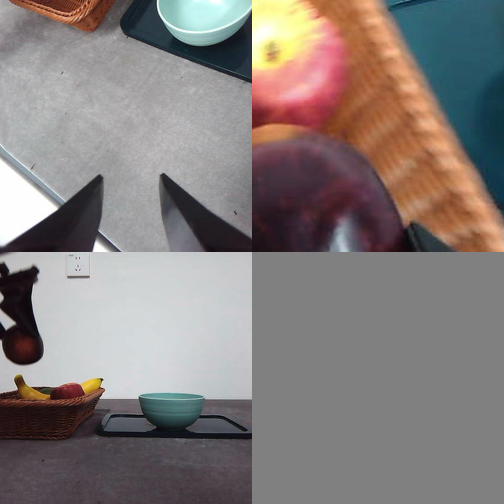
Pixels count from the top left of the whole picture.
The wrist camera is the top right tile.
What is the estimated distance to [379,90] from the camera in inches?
10.90

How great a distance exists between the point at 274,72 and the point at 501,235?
120mm

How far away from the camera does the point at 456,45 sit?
14.26 inches

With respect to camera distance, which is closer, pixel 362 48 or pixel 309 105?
pixel 309 105

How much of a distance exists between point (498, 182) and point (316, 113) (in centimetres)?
12.3

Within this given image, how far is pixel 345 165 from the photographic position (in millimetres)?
112

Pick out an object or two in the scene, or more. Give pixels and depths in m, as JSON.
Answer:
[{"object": "red apple", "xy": [279, 57], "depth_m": 0.247}]

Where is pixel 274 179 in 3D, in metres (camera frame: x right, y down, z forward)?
(-0.020, 0.010, 0.104)

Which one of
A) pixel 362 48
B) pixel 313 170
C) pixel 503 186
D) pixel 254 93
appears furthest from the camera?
pixel 503 186

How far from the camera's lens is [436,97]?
13.44 inches

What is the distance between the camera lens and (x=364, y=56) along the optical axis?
0.283 metres

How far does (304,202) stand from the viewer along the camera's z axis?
0.102 metres

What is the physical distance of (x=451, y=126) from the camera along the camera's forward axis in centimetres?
33.5

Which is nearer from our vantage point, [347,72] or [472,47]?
[347,72]

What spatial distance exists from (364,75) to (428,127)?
1.81 inches

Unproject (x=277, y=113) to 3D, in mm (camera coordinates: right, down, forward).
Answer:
(-45, -5, 244)

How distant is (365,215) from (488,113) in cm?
24.9

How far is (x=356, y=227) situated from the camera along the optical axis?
0.103 metres
